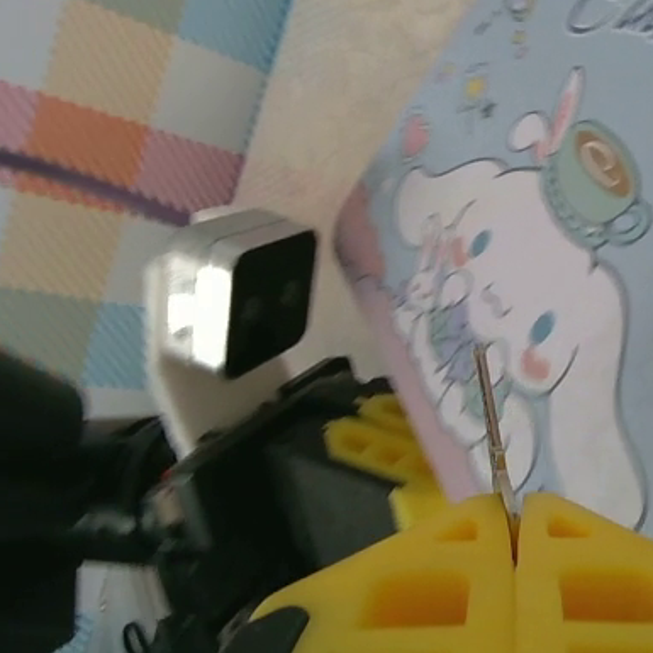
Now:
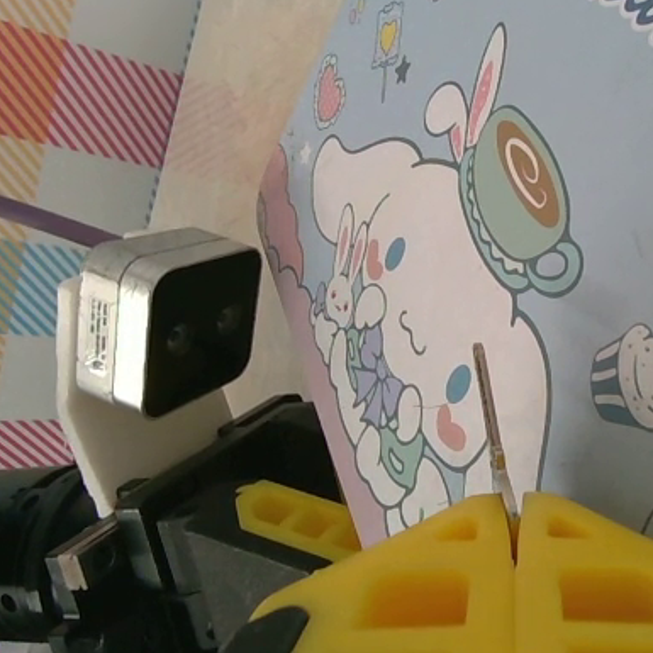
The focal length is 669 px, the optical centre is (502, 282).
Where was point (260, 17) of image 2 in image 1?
[318, 102]
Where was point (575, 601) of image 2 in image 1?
on the gripper
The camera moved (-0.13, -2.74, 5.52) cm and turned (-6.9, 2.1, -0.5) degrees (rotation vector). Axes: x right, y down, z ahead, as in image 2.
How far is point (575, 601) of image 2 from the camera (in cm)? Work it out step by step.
In image 1: it moves with the camera, so can't triangulate
Estimated depth ≈ 7.1 cm
